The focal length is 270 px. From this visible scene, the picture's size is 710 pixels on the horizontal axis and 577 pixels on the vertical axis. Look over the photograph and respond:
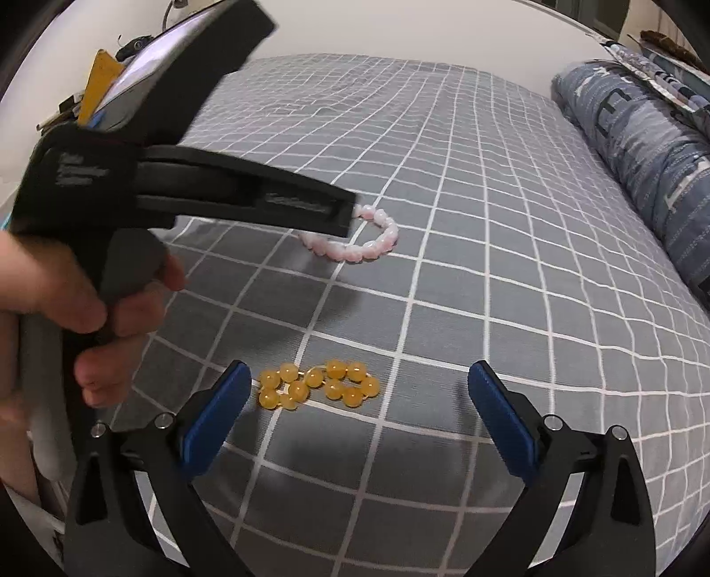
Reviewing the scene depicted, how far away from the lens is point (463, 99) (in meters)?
0.549

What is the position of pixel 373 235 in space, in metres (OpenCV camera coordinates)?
(0.008, -0.039, 0.199)

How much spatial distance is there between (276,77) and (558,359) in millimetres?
964

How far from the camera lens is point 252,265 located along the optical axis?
174 mm

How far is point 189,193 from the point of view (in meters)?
0.066

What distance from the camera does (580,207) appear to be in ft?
0.894

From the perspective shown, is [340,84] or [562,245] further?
[340,84]

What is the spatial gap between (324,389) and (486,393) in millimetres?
75

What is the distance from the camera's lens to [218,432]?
7.5 cm

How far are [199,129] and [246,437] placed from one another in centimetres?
56.3

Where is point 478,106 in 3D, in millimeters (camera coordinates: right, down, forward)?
(291, -457, 530)

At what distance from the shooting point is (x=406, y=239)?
0.652ft

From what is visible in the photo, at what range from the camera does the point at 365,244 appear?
0.182m

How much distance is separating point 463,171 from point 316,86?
568 millimetres

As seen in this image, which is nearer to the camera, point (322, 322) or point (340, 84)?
point (322, 322)

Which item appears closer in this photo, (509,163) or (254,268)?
(254,268)

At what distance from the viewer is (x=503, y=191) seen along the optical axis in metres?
0.267
